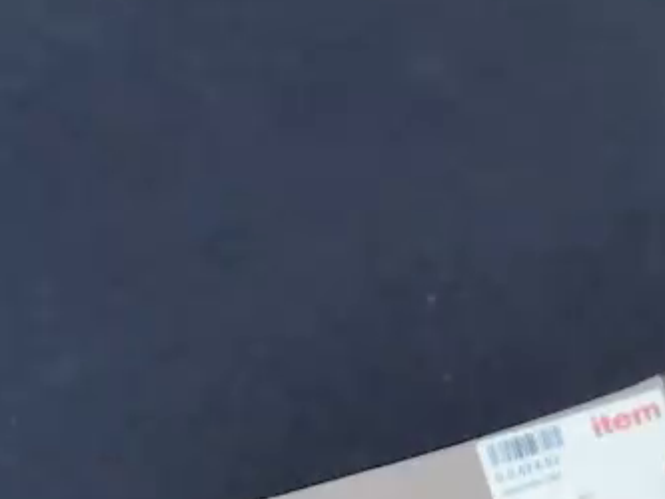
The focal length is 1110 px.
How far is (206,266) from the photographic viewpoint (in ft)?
1.476

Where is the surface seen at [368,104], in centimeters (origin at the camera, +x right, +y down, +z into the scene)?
(1.7, -6.6, 50.0)

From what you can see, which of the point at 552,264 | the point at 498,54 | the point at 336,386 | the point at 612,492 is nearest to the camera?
the point at 612,492

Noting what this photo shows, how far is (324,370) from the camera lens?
43.4 centimetres

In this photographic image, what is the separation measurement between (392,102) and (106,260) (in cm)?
15.1

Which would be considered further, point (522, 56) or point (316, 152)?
point (522, 56)

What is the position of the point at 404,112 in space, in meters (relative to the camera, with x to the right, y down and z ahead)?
(0.033, -0.062, 0.501)

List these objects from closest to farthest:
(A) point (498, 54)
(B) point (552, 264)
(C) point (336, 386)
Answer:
(C) point (336, 386)
(B) point (552, 264)
(A) point (498, 54)

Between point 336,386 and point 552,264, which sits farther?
point 552,264

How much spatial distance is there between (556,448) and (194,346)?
6.37 inches

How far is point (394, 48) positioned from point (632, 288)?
0.160 meters

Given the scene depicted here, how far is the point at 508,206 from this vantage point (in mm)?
483

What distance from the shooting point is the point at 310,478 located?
0.411 m

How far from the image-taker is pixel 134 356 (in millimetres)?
426

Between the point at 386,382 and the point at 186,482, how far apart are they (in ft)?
0.291

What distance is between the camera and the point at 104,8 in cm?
50.9

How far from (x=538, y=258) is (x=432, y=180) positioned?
0.058m

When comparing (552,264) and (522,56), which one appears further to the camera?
(522,56)

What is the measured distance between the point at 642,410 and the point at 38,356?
0.230 meters

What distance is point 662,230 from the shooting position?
48.8 centimetres

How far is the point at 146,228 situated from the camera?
45.5 cm

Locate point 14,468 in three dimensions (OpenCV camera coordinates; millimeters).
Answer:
(-119, 84, 397)

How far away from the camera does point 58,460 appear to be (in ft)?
1.314
